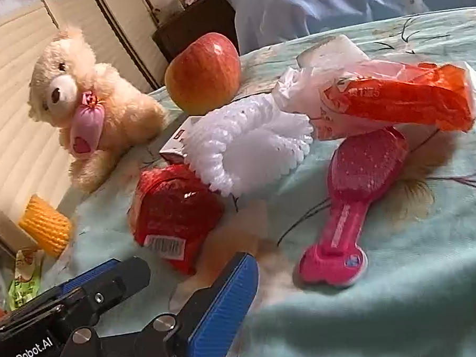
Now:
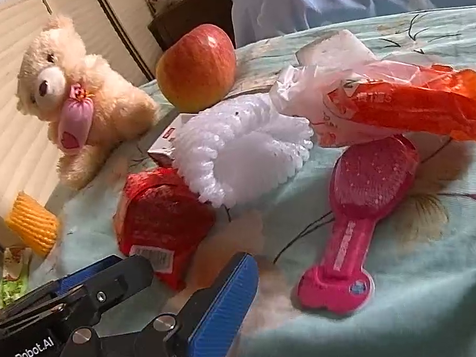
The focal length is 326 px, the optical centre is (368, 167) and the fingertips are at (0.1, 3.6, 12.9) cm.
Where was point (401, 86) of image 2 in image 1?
[388, 81]
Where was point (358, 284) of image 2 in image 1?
[352, 258]
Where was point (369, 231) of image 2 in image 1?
[362, 212]
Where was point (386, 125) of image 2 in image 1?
[376, 117]
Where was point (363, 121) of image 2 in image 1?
[356, 114]
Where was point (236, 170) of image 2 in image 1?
[242, 165]
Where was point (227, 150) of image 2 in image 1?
[234, 145]
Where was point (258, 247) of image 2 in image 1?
[263, 232]
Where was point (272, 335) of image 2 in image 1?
[275, 308]
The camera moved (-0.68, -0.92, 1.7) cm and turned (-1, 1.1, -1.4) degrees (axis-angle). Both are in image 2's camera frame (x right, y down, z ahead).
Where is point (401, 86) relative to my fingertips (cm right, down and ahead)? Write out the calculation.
Match in image 1: (388, 81)
Lens distortion: small
With the camera's turn undone = (388, 81) rotated by (1, -1.1, 1.4) degrees = (384, 75)
Shift in x = 384 − 401 = -17 px
Pixels from centre = 384 − 368 = 16 px
Depth = (focal length × move right − pixels from centre × move ahead) ÷ shift = (326 × (-0.68) − 16 × 1.7) ÷ (-17) = (-221.68 − 27.2) ÷ (-17) = -248.88 ÷ (-17) = 14.6 cm
Right of the camera = (x − centre x) × depth ÷ focal length = (401 − 368) × 14.6 ÷ 326 = 1.5 cm
Down from the camera = (y − centre y) × depth ÷ focal length = (86 − 167) × 14.6 ÷ 326 = -3.6 cm
From the fingertips = (right, down, depth) − fingertips = (1.5, -3.6, 14.6) − (0.1, 3.6, 12.9) = (1.4, -7.2, 1.7) cm
If I closed now, would that point be between the fingertips? no
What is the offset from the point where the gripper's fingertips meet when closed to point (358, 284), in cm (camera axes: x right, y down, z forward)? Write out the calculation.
Match in image 1: (352, 258)
Lens distortion: too large to triangulate
Depth ≈ 12.8 cm
Right of the camera ≈ -0.4 cm
Down from the camera ≈ 4.8 cm
From the fingertips = (right, down, depth) − fingertips = (-0.4, 4.8, 12.8) − (0.1, 3.6, 12.9) = (-0.5, 1.2, -0.1) cm
If I closed now, would that point be between the fingertips? maybe
